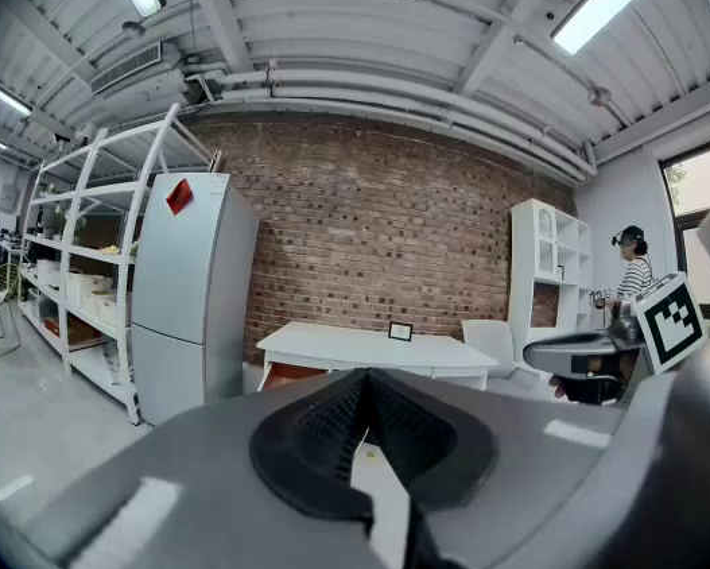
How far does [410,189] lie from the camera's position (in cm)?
155.4

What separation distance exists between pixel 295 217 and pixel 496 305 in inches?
73.87

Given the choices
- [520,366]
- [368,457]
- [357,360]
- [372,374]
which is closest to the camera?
[372,374]

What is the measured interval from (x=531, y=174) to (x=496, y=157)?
53.5cm

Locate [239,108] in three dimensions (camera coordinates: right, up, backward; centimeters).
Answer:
(-118.3, 170.8, -146.7)

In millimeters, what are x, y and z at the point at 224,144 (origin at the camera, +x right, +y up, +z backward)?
(-1224, 1253, -1467)

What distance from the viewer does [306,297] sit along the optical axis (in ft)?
4.923

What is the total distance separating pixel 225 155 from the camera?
1467 mm

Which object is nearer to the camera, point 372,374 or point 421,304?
point 372,374

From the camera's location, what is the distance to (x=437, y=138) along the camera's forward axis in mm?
1580

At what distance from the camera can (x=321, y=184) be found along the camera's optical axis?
4.961ft

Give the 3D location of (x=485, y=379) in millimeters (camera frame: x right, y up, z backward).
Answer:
(726, -550, -973)

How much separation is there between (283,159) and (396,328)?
1606 millimetres

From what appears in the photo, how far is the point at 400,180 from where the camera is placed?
5.085ft

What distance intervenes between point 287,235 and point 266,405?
156.1 centimetres

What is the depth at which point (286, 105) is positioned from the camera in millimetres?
1467

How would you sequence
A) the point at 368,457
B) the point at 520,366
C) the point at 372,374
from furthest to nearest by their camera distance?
1. the point at 520,366
2. the point at 368,457
3. the point at 372,374

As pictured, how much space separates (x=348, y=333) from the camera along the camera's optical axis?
1359mm

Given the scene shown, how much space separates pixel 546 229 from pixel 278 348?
2.185m

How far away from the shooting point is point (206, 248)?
2.840 ft

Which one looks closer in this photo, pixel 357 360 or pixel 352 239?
pixel 357 360

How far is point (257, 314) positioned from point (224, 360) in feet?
1.420
